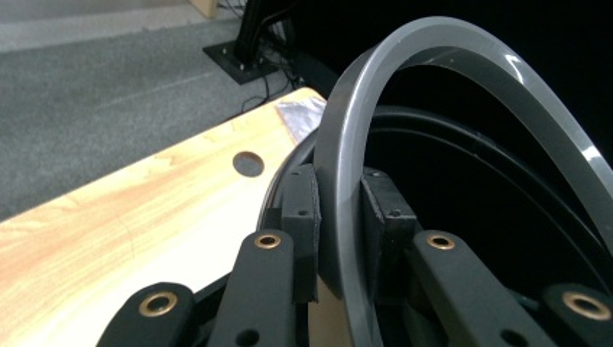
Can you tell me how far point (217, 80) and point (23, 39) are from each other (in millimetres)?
772

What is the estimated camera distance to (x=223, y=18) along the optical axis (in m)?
1.89

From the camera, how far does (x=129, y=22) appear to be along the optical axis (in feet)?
5.14

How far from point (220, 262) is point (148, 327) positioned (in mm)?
352

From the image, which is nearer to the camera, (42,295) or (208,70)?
(42,295)

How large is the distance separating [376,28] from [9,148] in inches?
54.79

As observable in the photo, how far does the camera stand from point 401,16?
3.974 ft

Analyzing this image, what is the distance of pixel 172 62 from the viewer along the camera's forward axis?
4.955 feet

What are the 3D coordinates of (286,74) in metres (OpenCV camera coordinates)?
(-0.107, -0.550, 1.745)

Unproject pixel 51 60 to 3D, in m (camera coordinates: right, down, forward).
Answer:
(-1.039, -0.463, 1.269)

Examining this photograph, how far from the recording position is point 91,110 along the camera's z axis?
1197mm

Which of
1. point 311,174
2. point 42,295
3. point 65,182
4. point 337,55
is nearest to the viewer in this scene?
point 311,174

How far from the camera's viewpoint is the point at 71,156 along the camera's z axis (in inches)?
41.93

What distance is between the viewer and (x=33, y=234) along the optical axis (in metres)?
0.33

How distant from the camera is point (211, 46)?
1.66m

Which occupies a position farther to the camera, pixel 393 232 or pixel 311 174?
pixel 311 174

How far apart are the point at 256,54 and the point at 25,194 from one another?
117.1 cm
